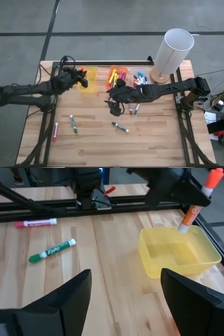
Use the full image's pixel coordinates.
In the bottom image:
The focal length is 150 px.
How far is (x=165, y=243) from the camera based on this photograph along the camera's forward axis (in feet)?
1.524

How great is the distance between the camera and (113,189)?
1.949 ft

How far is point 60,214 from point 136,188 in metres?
0.352

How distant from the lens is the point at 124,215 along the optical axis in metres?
0.535

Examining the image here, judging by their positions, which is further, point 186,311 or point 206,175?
point 206,175

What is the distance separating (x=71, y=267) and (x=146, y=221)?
301 millimetres

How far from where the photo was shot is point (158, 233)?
0.424m

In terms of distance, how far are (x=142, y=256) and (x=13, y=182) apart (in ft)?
6.323

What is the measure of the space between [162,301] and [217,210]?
2.288 m

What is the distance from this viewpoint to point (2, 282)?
0.355m

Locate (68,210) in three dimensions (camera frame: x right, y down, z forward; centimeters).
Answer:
(-14.4, -13.8, 50.1)

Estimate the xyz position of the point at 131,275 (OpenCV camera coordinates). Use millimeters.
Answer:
(50, 61, 393)

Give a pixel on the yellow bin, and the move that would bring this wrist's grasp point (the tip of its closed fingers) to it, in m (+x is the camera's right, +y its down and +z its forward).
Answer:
(179, 252), offset (0.189, -0.017, 0.343)

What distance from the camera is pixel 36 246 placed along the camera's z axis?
426mm

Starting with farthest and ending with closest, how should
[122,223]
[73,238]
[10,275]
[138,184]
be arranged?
[138,184]
[122,223]
[73,238]
[10,275]

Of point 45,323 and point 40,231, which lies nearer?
point 45,323

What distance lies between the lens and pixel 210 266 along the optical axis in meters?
0.364

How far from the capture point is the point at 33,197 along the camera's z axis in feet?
1.840
